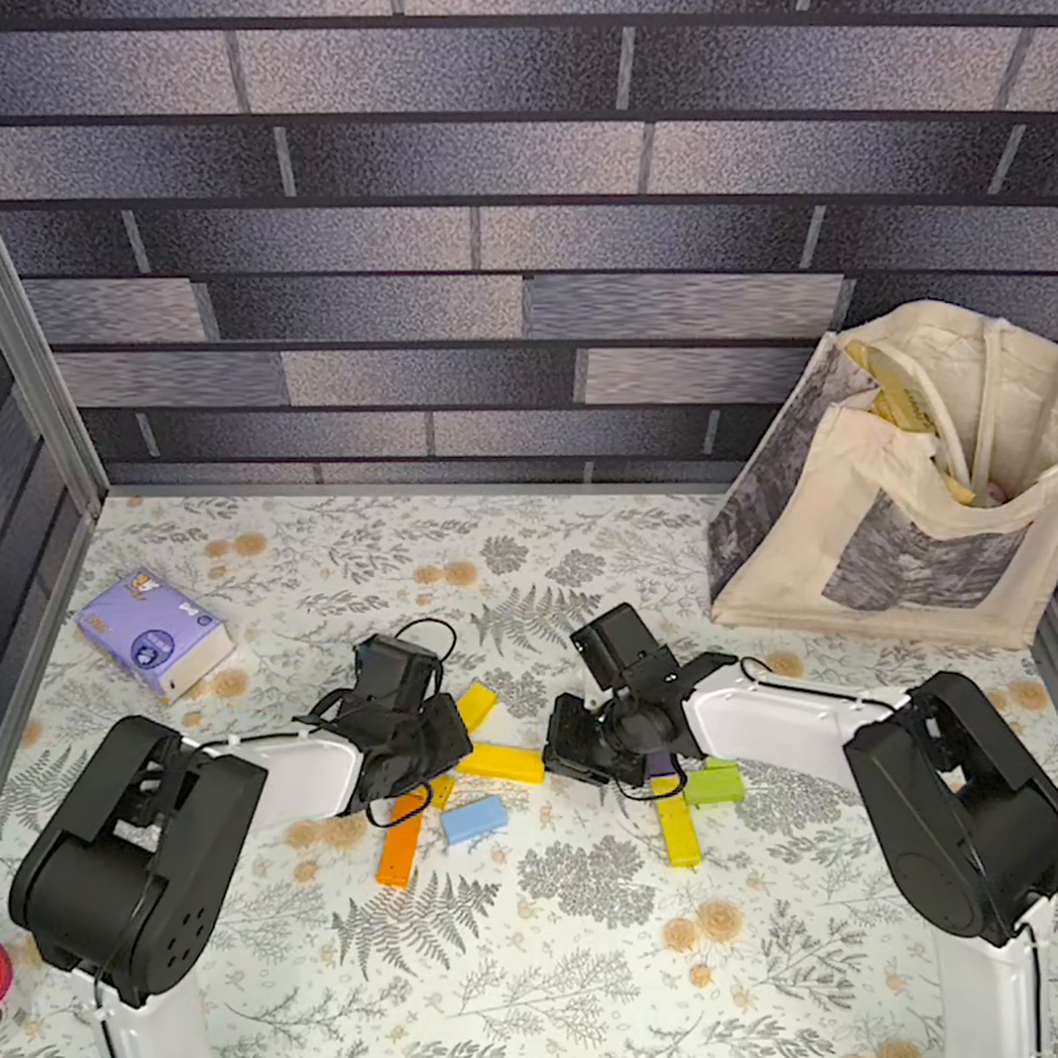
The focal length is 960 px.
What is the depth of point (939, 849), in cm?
52.6
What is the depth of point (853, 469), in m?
0.940
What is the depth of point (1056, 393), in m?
0.923
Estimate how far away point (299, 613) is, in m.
1.119
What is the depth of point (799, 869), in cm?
91.9
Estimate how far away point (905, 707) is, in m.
0.581
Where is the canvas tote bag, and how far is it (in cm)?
(909, 470), 88.9 cm
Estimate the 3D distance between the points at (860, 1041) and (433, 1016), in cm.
36.7
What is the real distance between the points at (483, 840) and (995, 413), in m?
0.704
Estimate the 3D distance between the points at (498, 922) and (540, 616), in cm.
35.7
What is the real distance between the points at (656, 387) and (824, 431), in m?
0.297
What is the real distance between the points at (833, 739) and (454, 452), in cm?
74.4
